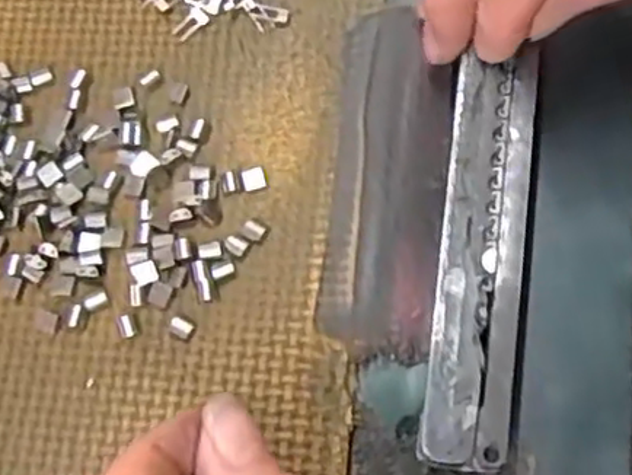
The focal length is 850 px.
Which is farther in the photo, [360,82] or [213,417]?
[360,82]

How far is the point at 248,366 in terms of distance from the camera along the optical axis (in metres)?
0.24

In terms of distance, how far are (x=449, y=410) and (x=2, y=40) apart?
0.618 ft

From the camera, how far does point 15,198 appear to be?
0.859 ft

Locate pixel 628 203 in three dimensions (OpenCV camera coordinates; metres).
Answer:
(0.094, -0.010, 0.252)

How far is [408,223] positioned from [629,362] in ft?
0.24

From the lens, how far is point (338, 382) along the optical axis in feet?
0.79

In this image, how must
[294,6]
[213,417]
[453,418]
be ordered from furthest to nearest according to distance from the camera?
[294,6], [453,418], [213,417]

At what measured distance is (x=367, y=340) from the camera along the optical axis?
0.24m

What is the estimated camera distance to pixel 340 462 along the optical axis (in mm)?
233

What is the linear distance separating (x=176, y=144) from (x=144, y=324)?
2.16 inches

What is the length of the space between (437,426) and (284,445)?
0.05 m

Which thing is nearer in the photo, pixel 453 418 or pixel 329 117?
pixel 453 418

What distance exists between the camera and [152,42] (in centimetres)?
27.7

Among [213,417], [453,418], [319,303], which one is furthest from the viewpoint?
[319,303]

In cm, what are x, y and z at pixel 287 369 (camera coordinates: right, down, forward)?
(-0.8, 3.7, 23.9)

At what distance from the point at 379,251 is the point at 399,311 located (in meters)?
0.02

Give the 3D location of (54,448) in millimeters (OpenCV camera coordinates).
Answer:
(-73, 59, 244)

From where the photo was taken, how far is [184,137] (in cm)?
26.3

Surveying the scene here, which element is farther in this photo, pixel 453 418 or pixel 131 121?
pixel 131 121

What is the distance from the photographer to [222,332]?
245 millimetres

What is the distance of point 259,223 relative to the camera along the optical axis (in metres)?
0.25

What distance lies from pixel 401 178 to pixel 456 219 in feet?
0.10
